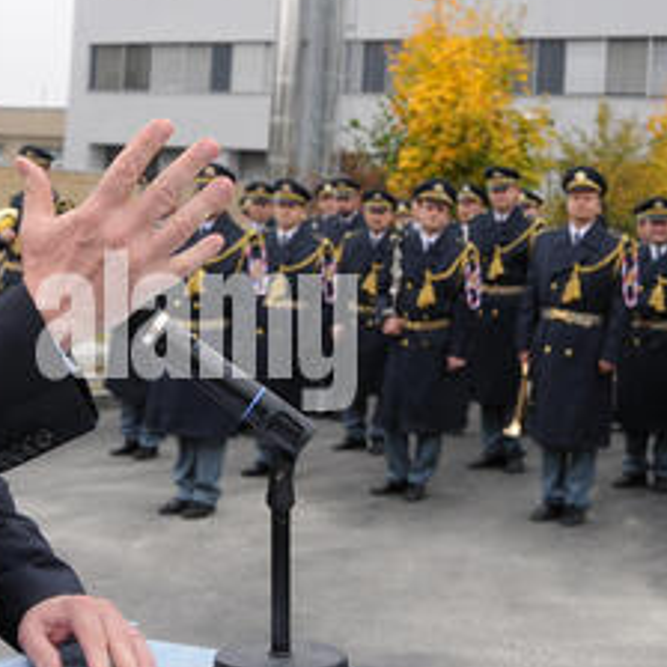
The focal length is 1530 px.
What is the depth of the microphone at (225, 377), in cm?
177.0
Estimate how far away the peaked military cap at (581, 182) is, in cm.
1062.1
